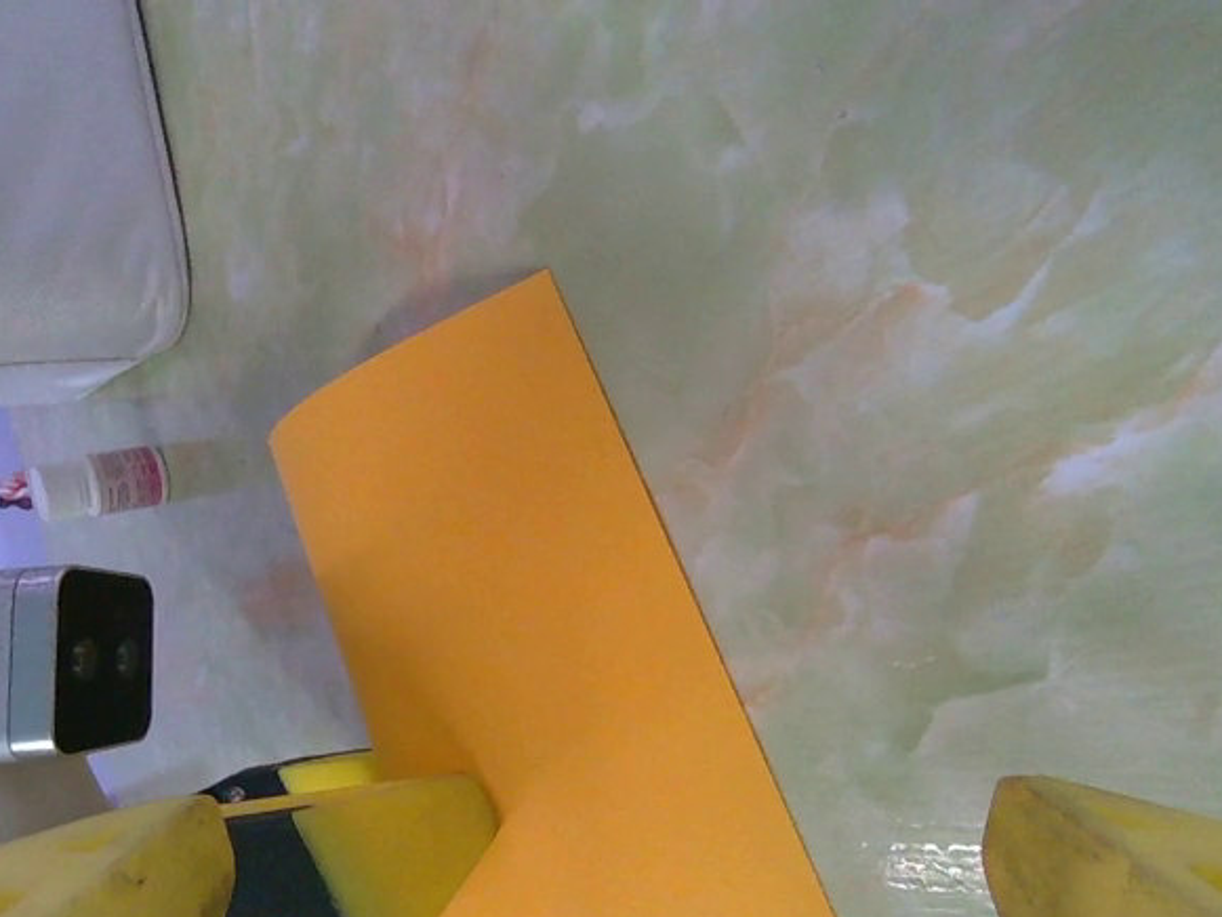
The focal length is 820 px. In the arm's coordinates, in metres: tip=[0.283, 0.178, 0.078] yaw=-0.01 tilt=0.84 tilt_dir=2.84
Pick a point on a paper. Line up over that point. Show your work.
Paper: at (526, 640)
Where the gripper would land: (892, 660)
Error right in the picture ≈ -0.085 m
Error up in the picture ≈ -0.015 m, after correcting for the viewing angle (in raw pixels, the point is above the landing spot)
Picture right, in the arm's axes = (cos(yaw), sin(yaw)) = (cos(-0.01), sin(-0.01)) = (1.000, -0.010)
Picture up, in the arm's axes = (-sin(yaw), cos(yaw)) = (0.010, 1.000)
Move = error right * picture right + error up * picture up = -0.085 * (1.000, -0.010) + (-0.015) * (0.010, 1.000) = (-0.085, -0.014) m
Target = tip + move = (0.283, 0.178) + (-0.085, -0.014) = (0.198, 0.164) m
Distance to move = sqrt((-0.085)^2 + (-0.014)^2) = 0.086 m
Lined up before the move (within 0.02 m)? 0.086 >= 0.02, so no
